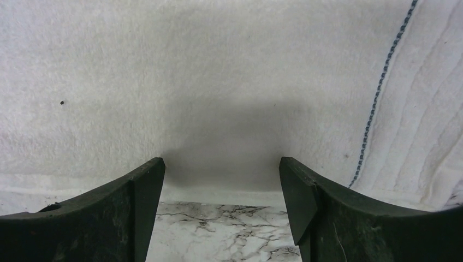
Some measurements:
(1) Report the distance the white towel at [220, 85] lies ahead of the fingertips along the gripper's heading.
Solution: Around 34 millimeters.
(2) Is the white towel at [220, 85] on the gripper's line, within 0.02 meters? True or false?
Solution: False.
